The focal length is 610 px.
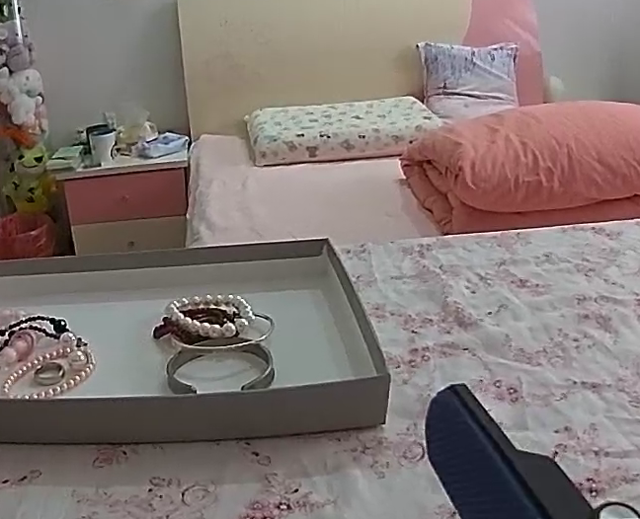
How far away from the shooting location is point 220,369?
38.4cm

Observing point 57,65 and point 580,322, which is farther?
point 57,65

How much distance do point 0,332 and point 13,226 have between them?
1859mm

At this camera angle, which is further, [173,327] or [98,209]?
[98,209]

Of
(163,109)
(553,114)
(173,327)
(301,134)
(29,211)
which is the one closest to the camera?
(173,327)

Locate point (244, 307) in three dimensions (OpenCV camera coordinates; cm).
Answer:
(-5.3, 3.4, 43.1)

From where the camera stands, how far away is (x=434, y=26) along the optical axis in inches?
89.43

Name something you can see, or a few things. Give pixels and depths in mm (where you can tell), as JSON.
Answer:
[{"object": "dark bead string", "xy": [14, 344]}, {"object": "metal cuff bangle", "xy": [218, 369]}, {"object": "shallow grey tray", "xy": [137, 418], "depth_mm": 305}, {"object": "pink nightstand", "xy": [127, 200], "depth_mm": 2029}, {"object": "orange quilt", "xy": [557, 161], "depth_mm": 1250}]

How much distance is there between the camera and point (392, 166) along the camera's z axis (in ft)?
6.067

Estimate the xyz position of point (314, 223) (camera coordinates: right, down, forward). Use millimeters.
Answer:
(-13, -87, 1477)

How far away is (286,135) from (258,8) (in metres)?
0.592

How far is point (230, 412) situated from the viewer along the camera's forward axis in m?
0.311

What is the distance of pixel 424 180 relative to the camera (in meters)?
1.600

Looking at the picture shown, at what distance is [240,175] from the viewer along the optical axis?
1841 mm

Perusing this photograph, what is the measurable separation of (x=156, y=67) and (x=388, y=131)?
0.952 meters

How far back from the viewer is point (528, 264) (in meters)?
0.522

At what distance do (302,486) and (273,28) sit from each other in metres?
2.130

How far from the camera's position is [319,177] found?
177.8cm
